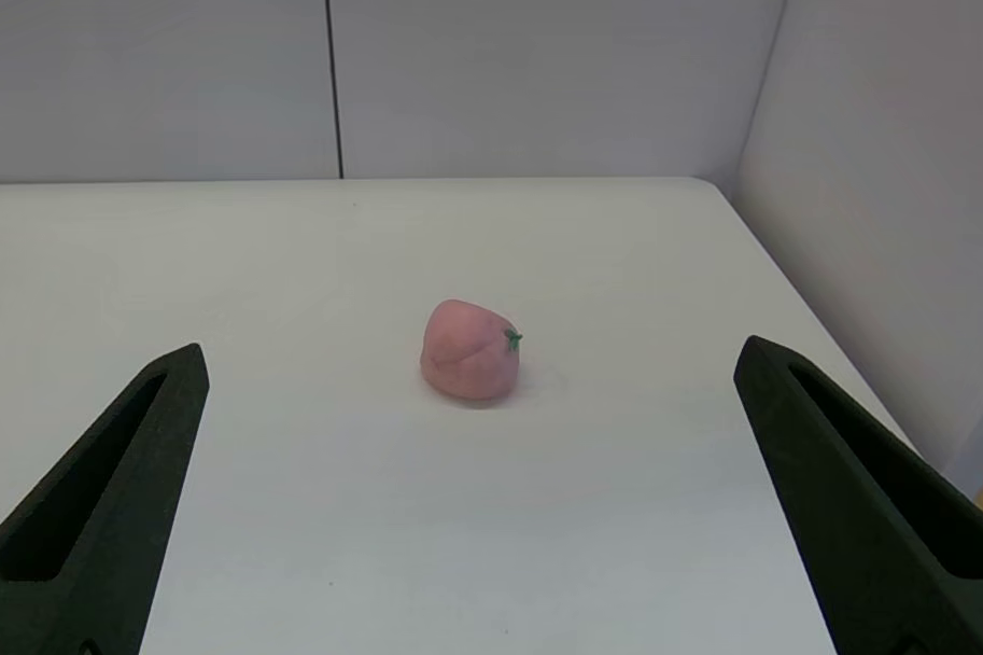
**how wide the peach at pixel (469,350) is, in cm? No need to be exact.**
Around 5 centimeters.

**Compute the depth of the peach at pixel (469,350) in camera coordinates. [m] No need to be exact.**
Around 0.38 meters.

